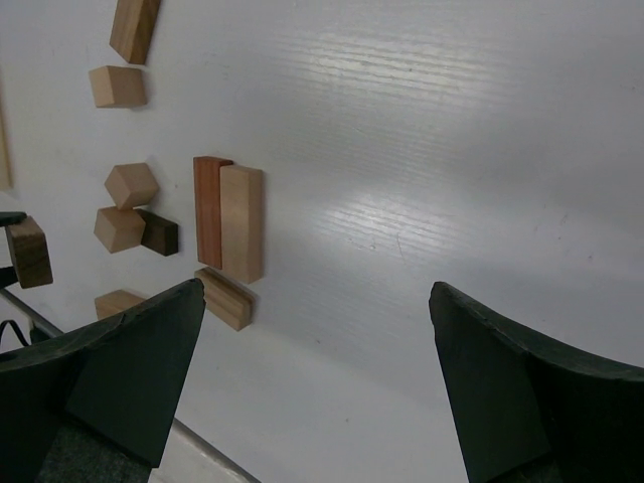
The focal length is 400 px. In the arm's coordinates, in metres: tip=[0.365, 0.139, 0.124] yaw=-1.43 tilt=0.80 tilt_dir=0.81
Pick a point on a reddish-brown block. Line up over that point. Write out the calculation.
Reddish-brown block: pixel (206, 166)
Going straight down, the gripper lands at: (421, 227)
Gap right in the image ≈ -0.166 m
Gap up in the image ≈ 0.030 m
Image right, in the arm's axes = (cos(yaw), sin(yaw)) = (cos(-1.43), sin(-1.43)) = (0.140, -0.990)
Image up, in the arm's axes = (-sin(yaw), cos(yaw)) = (0.990, 0.140)
Move = gap right * image right + gap up * image up = -0.166 * (0.140, -0.990) + 0.030 * (0.990, 0.140) = (0.006, 0.169) m
Goal = tip + move = (0.365, 0.139) + (0.006, 0.169) = (0.371, 0.308) m
Length of the move = sqrt(0.006^2 + 0.169^2) = 0.169 m
Lined up already (within 0.02 m)? 0.169 >= 0.02, so no
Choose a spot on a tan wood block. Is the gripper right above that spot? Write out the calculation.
Tan wood block: pixel (243, 183)
Going straight down, the gripper lands at: (421, 227)
Gap right in the image ≈ -0.131 m
Gap up in the image ≈ 0.020 m
Image right, in the arm's axes = (cos(yaw), sin(yaw)) = (cos(-1.43), sin(-1.43)) = (0.140, -0.990)
Image up, in the arm's axes = (-sin(yaw), cos(yaw)) = (0.990, 0.140)
Move = gap right * image right + gap up * image up = -0.131 * (0.140, -0.990) + 0.020 * (0.990, 0.140) = (0.001, 0.132) m
Goal = tip + move = (0.365, 0.139) + (0.001, 0.132) = (0.366, 0.271) m
Length of the move = sqrt(0.001^2 + 0.132^2) = 0.132 m
Lined up (within 0.02 m)? 0.132 >= 0.02, so no
